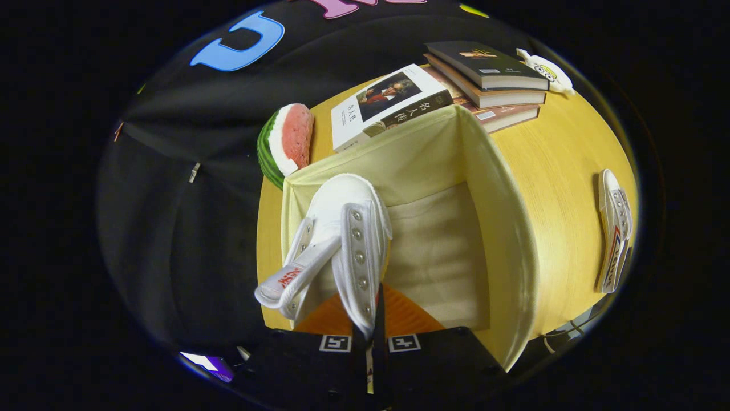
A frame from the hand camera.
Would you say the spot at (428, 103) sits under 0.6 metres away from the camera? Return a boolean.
True
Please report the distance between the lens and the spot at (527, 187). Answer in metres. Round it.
~0.21 metres.
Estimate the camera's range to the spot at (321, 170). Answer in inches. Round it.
~7 inches.
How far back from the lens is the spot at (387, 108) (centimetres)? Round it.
~30 centimetres.
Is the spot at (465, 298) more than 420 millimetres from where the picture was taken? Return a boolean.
False
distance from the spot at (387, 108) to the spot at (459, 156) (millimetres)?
~206 millimetres.
